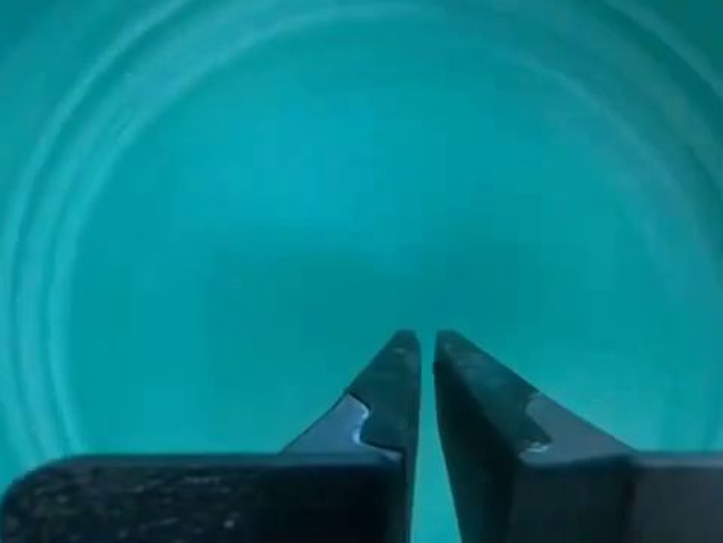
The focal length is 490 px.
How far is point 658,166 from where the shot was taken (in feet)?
0.382

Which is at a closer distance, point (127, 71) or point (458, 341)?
point (458, 341)

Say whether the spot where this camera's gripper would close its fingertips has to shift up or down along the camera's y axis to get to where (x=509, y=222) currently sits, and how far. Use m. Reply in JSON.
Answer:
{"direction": "up", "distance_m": 0.030}

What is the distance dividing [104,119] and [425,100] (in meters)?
0.083

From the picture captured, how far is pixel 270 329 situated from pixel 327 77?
6.7 centimetres

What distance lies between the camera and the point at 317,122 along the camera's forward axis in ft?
0.410

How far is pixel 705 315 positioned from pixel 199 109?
0.141 meters

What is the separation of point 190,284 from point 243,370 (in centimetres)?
2.7

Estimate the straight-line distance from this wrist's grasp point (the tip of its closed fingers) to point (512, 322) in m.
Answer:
0.027

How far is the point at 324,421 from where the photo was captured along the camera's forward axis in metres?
0.067

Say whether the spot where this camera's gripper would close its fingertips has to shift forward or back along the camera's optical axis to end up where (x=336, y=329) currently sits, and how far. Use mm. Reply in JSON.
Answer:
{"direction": "forward", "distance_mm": 23}

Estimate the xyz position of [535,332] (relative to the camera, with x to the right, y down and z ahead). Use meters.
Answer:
(0.045, 0.016, 0.124)

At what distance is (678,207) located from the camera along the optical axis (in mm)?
117

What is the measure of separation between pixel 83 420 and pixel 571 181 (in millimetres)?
146

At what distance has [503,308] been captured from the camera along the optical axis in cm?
12.4

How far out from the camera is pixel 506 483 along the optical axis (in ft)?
0.195

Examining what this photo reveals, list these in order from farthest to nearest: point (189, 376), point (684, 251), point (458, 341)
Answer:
point (189, 376) → point (684, 251) → point (458, 341)

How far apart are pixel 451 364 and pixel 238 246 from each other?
7.1 centimetres

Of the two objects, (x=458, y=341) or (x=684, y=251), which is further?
(x=684, y=251)

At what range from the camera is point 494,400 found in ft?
0.233

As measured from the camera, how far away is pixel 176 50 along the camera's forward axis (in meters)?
0.126

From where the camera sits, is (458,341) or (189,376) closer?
(458,341)

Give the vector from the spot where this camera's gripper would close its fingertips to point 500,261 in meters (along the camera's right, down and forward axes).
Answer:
(0.017, -0.020, 0.014)

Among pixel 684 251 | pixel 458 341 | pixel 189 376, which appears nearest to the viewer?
pixel 458 341

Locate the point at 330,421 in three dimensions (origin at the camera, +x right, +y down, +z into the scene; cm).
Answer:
(-0.4, 2.0, 6.7)

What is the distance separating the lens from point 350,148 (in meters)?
0.124

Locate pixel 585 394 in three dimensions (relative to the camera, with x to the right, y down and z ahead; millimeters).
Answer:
(58, 32, 124)
